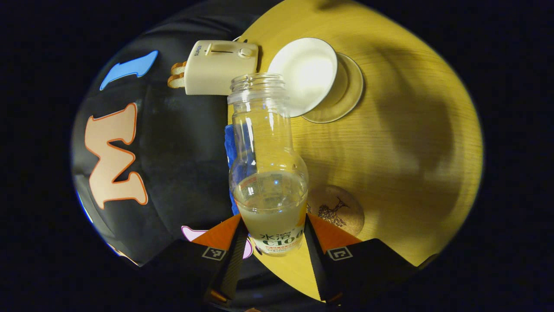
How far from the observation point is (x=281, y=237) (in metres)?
0.091

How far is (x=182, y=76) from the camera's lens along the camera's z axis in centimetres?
20.8

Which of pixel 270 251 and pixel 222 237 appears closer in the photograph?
pixel 222 237

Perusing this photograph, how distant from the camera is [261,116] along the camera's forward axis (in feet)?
0.241

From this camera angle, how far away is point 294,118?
0.181m

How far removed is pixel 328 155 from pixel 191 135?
0.401 meters

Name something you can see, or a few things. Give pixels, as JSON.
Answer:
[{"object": "teacup", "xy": [305, 82]}, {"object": "tipped water bottle", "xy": [268, 173]}]

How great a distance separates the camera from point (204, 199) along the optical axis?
1.340 feet

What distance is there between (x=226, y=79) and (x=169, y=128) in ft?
0.820

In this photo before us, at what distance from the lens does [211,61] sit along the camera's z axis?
17.3cm

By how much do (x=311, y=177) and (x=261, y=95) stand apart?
0.129m

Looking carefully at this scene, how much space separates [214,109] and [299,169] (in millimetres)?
434

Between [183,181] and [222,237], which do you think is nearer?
[222,237]

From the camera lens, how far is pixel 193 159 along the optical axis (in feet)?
1.240

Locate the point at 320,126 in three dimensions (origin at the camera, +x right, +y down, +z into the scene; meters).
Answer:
(0.050, -0.040, 0.146)

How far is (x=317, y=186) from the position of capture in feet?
0.521

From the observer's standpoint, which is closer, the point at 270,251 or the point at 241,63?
the point at 270,251

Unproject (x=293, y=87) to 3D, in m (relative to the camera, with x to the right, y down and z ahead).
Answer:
(0.017, -0.079, 0.120)
